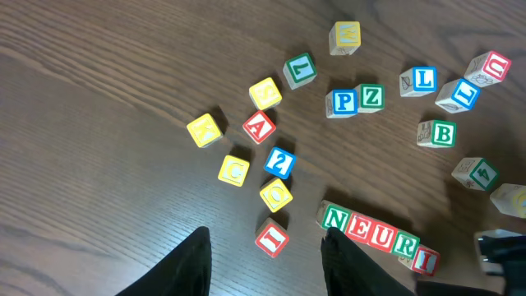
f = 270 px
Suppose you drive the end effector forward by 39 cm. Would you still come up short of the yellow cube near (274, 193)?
no
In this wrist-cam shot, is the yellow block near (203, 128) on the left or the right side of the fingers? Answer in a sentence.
Measured against the claw, the yellow block near (203, 128) lies left.
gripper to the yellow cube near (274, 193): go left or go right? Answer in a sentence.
To line up with the yellow cube near (274, 193), the gripper must shift right.
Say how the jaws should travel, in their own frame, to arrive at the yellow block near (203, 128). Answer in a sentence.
In the gripper's own frame, the offset from the fingertips to the yellow block near (203, 128) is 7.1 cm left, 4.4 cm down and 21.7 cm forward.
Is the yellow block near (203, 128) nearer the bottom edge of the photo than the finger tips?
No.
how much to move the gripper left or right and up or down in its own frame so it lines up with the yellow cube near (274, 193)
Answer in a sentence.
In the gripper's frame, pointing the fingers straight at the yellow cube near (274, 193) calls for a shift of 1.2 cm right and 11.2 cm down.
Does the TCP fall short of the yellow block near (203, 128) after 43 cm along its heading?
no
